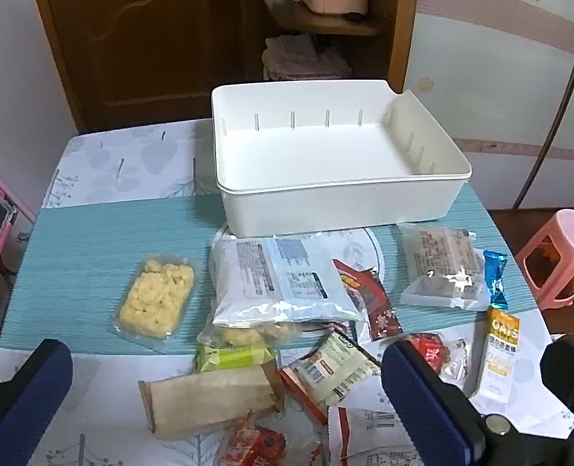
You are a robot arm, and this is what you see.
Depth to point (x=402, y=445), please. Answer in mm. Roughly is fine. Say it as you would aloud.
two hundred fifty-two millimetres
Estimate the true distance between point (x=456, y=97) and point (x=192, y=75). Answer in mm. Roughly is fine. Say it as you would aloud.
one thousand one hundred millimetres
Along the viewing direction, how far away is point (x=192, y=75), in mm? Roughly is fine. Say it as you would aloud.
one thousand five hundred eight millimetres
